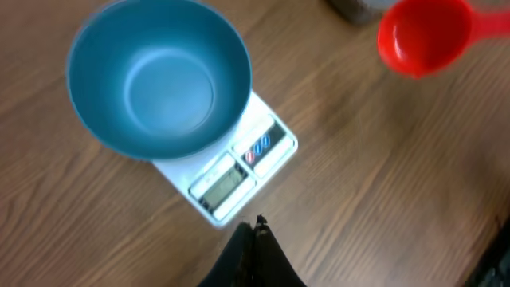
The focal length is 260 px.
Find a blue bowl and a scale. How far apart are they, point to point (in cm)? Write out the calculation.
Blue bowl: pixel (160, 66), depth: about 30.5 cm
Scale: pixel (218, 176), depth: about 31.5 cm
Difference across the image: about 14.7 cm
Depth difference = 31.5 - 30.5 = 1.0 cm
Distance = sqrt(difference across the image^2 + depth difference^2) = sqrt(14.7^2 + 1.0^2) = 14.7 cm
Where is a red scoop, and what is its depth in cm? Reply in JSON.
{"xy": [429, 28], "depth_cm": 20.5}
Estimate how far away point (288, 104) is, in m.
0.368
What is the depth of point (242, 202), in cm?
32.2
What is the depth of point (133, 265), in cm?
30.3
